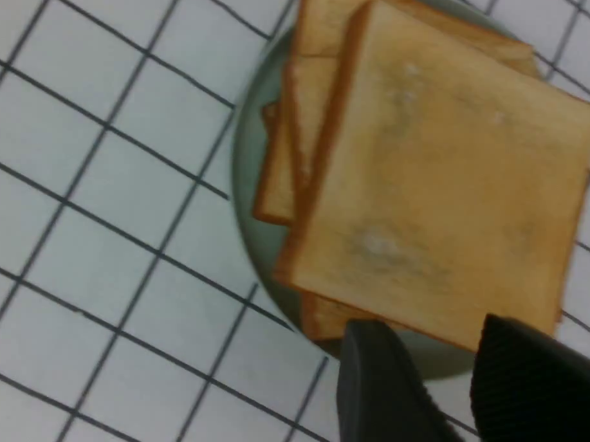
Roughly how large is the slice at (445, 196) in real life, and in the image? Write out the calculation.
Actual size ≈ 11.4 cm
Edges: (406, 325), (488, 57)
Apparent size = √((488 − 406)² + (325 − 57)²) = 280 px
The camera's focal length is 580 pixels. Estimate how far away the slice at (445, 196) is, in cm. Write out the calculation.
Distance = focal length × actual size ÷ apparent size = 580 × 11.4 ÷ 280 = 23.6 cm
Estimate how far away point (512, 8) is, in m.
0.324
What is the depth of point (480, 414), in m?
0.113
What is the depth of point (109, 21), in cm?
26.9
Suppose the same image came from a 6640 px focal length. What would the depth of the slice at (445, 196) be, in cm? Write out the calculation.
Distance = focal length × actual size ÷ apparent size = 6640 × 11.4 ÷ 280 = 270.3 cm
